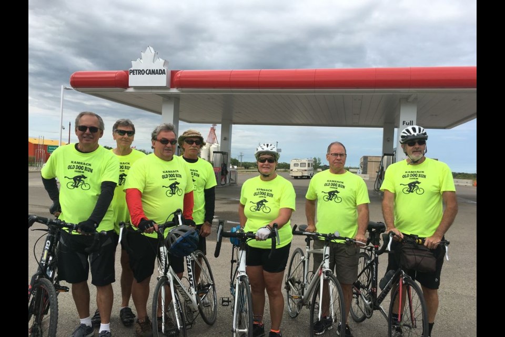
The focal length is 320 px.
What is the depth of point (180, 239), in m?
2.785
